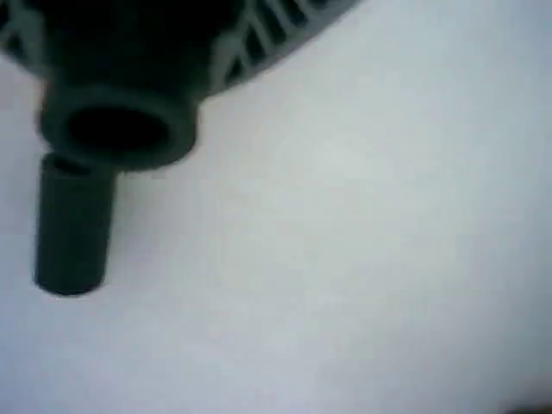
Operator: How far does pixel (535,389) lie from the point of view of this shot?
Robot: 0.182 metres
